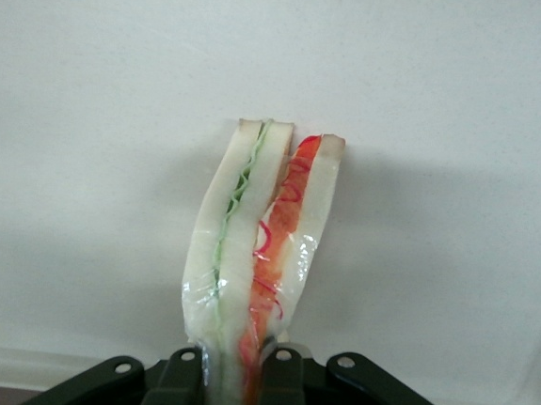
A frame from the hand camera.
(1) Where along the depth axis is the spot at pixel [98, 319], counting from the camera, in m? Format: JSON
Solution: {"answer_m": 0.213}
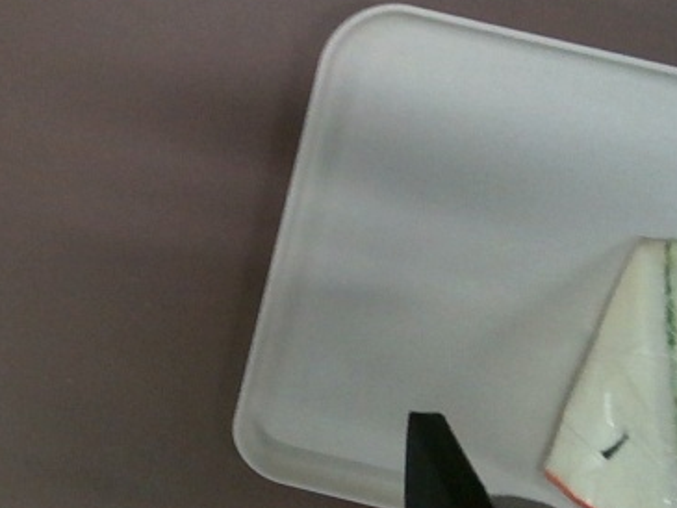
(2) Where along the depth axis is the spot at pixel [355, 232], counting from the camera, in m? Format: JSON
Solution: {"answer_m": 0.368}
